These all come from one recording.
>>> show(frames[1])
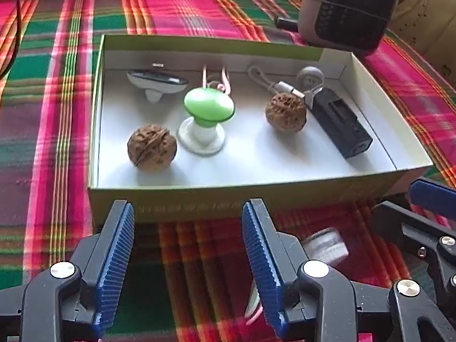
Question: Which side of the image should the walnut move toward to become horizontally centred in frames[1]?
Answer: right

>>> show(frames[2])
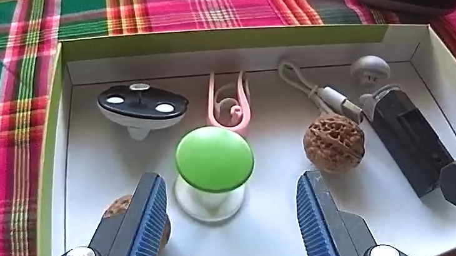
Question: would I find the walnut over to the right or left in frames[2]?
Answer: right

